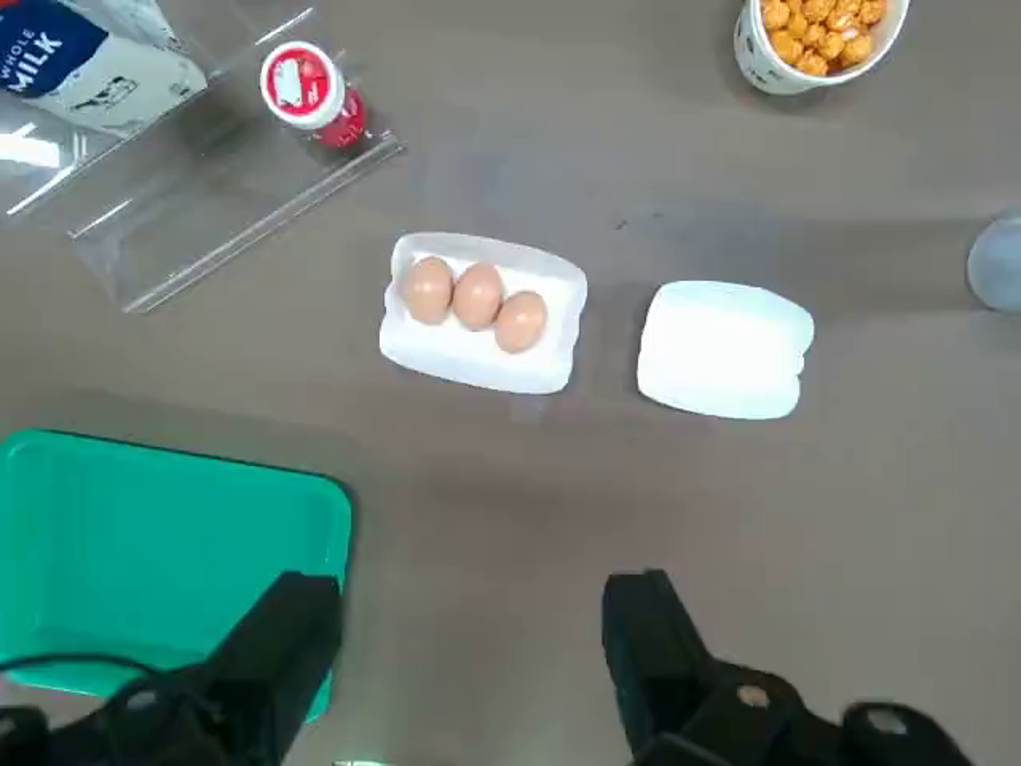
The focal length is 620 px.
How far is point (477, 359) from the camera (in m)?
0.56
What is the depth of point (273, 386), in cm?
58.1
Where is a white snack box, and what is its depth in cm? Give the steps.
Position in the image: (725, 351)
Opposite edges: (642, 336), (803, 363)
Apparent size = sqrt((803 - 642)^2 + (363 - 336)^2) = 163 px
Actual size: about 14.3 cm
Distance from the camera = focal length * actual size / apparent size = 620 * 14.3 / 163 = 54.4 cm
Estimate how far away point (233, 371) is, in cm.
57.8
